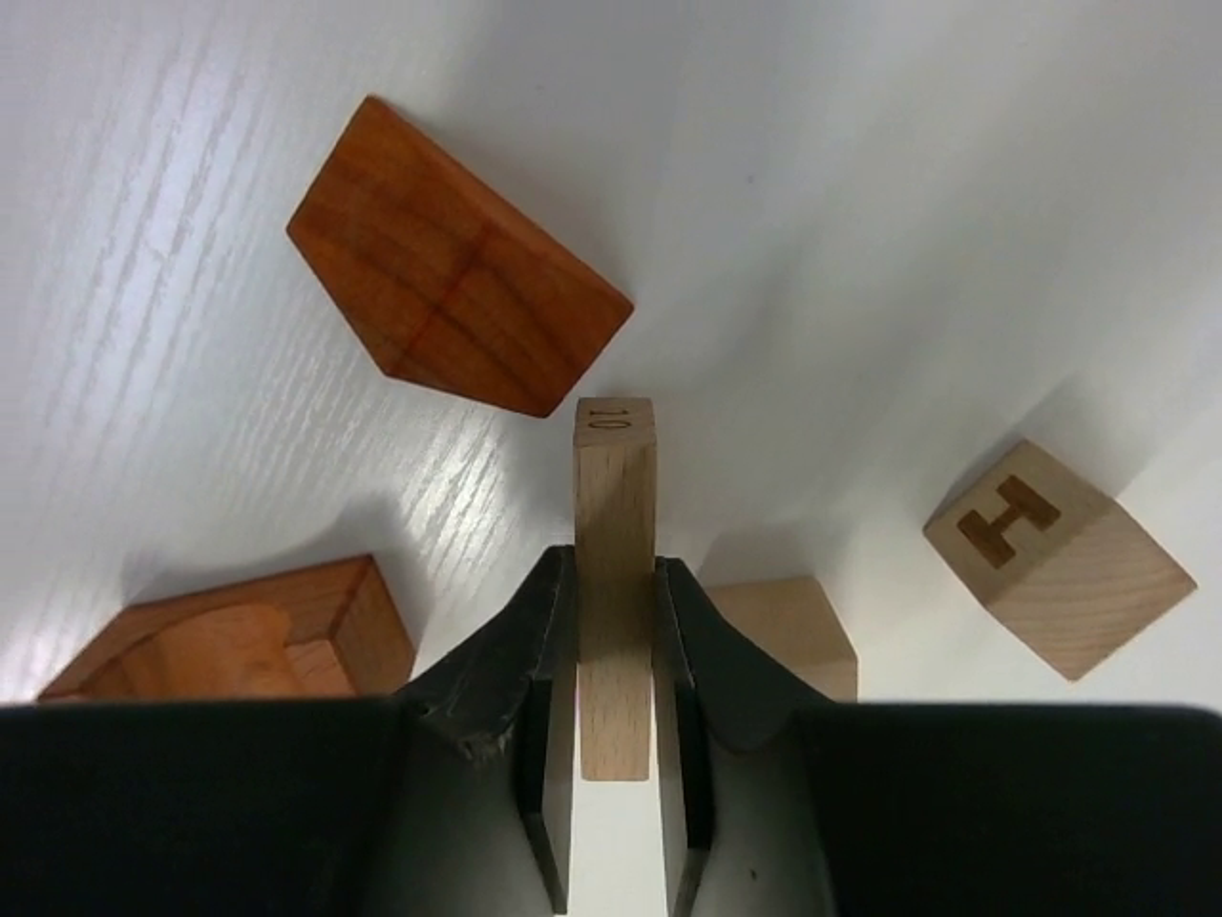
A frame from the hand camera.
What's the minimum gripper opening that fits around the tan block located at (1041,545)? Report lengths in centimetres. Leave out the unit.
2.9
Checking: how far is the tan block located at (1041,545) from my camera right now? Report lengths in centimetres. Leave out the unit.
13.7
